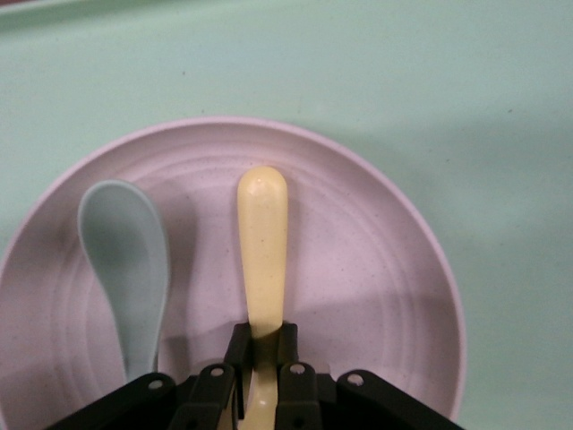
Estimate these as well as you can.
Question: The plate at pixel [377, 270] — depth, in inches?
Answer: It's roughly 6.3 inches from the lens.

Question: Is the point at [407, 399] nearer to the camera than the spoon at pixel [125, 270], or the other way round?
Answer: That would be the point at [407, 399].

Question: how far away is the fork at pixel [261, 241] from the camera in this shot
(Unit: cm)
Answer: Looks like 14.3 centimetres.

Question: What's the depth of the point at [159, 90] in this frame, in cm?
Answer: The camera is 15.8 centimetres from the point at [159, 90].

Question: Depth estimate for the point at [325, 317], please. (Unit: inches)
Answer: Estimated at 6.4 inches.

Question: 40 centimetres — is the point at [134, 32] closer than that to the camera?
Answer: yes

